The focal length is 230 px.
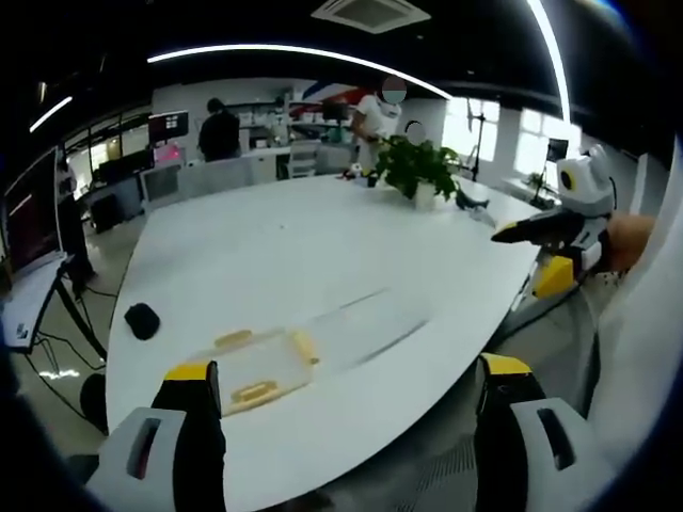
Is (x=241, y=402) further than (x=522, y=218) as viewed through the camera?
No

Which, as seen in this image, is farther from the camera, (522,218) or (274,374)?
(522,218)

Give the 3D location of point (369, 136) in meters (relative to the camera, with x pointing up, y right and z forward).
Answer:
(0.961, 0.177, 1.604)

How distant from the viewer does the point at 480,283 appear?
47.3 centimetres

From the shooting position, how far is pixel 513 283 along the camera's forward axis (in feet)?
1.559

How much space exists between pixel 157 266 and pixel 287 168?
276.7 centimetres

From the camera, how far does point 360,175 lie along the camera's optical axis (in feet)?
4.038

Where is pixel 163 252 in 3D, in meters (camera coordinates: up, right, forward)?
(0.015, -0.533, 0.498)

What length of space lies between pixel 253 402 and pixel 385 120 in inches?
76.61

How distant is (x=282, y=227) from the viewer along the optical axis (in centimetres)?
65.2

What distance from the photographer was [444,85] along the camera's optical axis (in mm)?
4212

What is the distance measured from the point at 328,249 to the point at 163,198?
5.641 feet

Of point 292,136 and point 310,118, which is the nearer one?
point 292,136

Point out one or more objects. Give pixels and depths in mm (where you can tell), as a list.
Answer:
- potted plant [418,169]: 805 mm
- clear plastic container [259,368]
- white tabletop [320,245]: 576 mm

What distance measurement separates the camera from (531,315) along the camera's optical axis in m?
0.296

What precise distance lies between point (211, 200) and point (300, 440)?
40.29 inches

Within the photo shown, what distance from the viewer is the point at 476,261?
55.5 cm

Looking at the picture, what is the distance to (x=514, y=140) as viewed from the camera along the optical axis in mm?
3825
